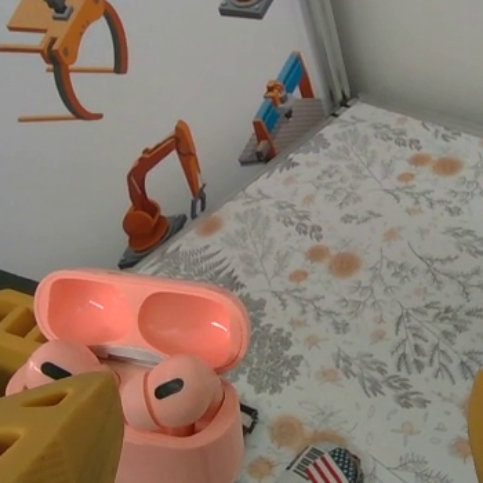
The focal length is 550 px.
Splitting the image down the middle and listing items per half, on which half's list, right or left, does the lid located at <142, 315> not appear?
right

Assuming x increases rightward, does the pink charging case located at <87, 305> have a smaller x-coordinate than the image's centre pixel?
yes

